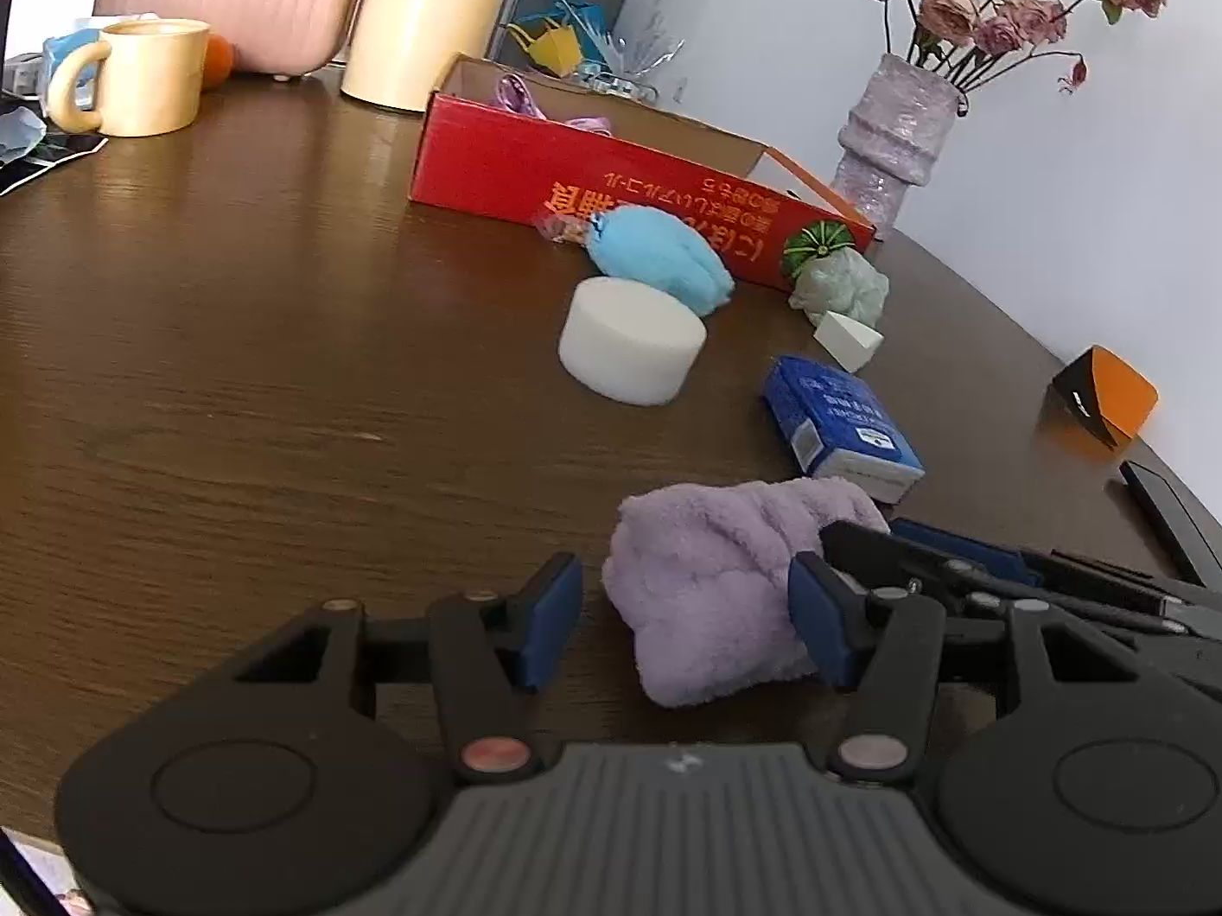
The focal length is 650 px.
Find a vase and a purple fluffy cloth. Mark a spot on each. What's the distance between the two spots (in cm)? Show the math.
Vase: at (895, 130), depth ≈ 72.2 cm
Purple fluffy cloth: at (698, 560), depth ≈ 15.0 cm
Difference in the image plane ≈ 45.7 cm
Depth difference = 72.2 − 15.0 = 57.2 cm
Distance = √(difference in the image plane² + depth difference²) = √(45.7² + 57.2²) = 73.2 cm
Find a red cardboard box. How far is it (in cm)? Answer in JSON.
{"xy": [492, 162], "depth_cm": 34.7}
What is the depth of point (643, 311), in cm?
27.3
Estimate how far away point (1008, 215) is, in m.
0.82
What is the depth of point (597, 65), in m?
2.20
